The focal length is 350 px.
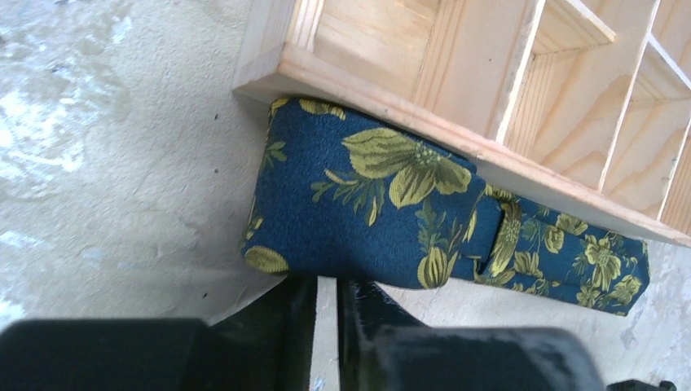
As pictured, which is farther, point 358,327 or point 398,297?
point 398,297

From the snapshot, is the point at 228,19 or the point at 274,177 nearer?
the point at 274,177

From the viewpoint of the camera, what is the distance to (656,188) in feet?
0.654

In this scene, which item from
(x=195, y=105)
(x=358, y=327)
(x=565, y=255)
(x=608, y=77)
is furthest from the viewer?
(x=565, y=255)

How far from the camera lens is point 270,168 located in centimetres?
9.4

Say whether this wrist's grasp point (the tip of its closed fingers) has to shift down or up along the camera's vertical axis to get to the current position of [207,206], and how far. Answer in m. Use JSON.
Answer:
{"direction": "up", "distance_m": 0.022}

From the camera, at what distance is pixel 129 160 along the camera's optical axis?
4.40 inches

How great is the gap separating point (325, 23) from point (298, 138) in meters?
0.068

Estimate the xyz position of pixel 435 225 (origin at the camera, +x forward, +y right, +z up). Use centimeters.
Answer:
(11.2, 2.7, -0.8)

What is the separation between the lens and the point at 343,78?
0.087m

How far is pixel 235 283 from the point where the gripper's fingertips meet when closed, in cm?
4.0

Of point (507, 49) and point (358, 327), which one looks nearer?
point (358, 327)

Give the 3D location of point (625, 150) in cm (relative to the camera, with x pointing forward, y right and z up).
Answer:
(21.6, 17.1, 3.0)

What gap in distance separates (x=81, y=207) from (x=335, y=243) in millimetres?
81

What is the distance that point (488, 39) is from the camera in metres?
0.129

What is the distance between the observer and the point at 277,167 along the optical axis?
0.305 feet

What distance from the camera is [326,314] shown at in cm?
16.1

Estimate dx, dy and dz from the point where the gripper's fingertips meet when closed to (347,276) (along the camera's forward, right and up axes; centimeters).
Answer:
(-4.9, 0.7, 0.3)

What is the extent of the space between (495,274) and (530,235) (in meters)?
0.038

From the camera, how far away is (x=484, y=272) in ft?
0.626

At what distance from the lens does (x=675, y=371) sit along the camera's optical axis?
0.433 m

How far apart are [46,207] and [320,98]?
8.9 cm

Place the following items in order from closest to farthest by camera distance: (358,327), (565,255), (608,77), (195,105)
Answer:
1. (358,327)
2. (195,105)
3. (608,77)
4. (565,255)

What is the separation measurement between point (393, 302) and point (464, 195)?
4.5 centimetres

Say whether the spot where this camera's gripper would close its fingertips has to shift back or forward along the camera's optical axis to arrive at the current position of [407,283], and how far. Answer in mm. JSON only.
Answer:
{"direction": "back", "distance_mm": 39}

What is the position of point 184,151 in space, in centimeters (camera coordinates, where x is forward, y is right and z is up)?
(11.9, -5.7, 1.6)

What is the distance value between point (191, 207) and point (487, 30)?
126mm
